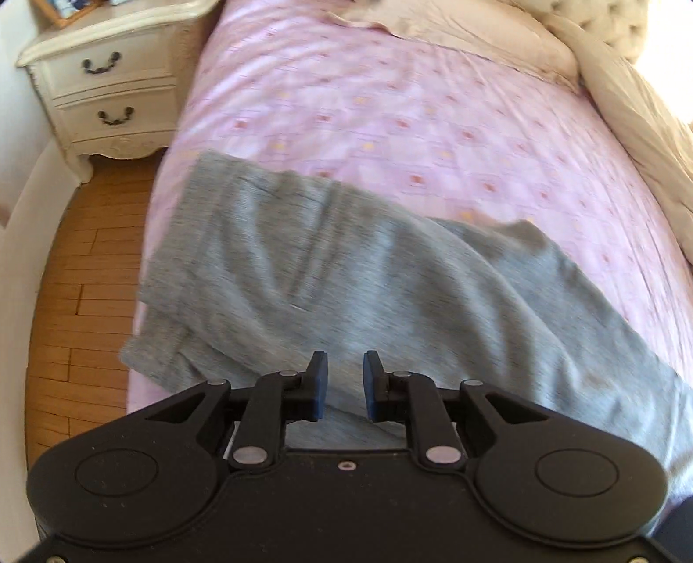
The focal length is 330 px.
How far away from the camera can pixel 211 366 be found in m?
0.166

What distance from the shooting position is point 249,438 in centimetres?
6.4

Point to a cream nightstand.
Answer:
(113, 89)

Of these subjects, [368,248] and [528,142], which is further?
[528,142]

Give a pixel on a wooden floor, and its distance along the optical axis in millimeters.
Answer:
[77, 313], 671 millimeters

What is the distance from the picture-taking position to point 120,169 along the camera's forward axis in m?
0.872

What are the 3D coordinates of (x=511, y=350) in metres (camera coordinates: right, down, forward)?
(0.104, 0.043, 0.182)

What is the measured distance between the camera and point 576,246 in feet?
1.015

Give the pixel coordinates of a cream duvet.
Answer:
[644, 128]

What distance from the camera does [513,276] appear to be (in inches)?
8.97

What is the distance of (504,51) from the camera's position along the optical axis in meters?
0.513

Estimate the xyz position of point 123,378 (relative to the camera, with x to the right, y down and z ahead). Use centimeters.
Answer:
(-55.2, 24.1, 64.0)

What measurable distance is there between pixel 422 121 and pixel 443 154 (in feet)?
0.185

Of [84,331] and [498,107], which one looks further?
[84,331]

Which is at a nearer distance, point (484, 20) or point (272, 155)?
point (272, 155)

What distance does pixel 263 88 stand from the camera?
318 millimetres

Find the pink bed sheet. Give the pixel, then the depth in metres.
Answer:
(389, 115), 0.330 metres

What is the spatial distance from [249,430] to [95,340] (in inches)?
34.63

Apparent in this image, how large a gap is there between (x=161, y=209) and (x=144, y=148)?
2.494 ft

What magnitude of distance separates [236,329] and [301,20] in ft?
1.788

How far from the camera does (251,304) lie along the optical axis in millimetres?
176
